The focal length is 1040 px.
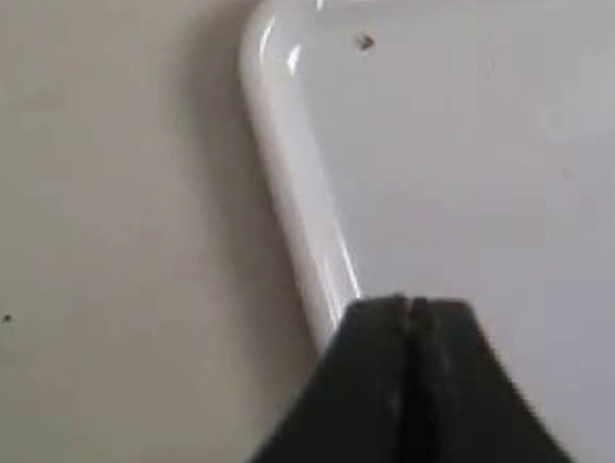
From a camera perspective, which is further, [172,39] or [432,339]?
[172,39]

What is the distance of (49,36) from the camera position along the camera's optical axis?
0.963ft

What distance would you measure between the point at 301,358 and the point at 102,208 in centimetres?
6.7

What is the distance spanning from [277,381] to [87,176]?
7.5cm

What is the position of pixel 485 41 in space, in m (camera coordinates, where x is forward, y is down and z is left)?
(0.322, -0.060, -0.056)

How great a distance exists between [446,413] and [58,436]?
0.653 ft

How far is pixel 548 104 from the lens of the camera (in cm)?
32.3

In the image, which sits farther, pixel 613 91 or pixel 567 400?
pixel 613 91

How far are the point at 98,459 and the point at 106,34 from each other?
4.47 inches

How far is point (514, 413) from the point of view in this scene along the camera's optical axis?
0.092m

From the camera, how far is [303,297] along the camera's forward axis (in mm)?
290

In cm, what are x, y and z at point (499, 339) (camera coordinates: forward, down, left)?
(30.2, 3.1, -5.5)

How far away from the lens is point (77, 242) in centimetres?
28.4

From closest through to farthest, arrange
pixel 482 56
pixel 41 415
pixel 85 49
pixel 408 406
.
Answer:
pixel 408 406
pixel 41 415
pixel 85 49
pixel 482 56

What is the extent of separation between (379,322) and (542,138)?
22.3 cm

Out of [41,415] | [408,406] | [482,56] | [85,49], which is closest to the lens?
[408,406]

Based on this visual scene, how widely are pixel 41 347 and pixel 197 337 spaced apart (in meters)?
0.039

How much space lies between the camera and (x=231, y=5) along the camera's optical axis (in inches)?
12.08

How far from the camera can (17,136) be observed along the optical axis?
286mm

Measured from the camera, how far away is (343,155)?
304mm

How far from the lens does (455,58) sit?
0.318 m

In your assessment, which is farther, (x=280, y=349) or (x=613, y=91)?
(x=613, y=91)

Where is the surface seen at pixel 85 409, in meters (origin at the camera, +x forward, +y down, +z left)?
(0.277, 0.044, 0.055)
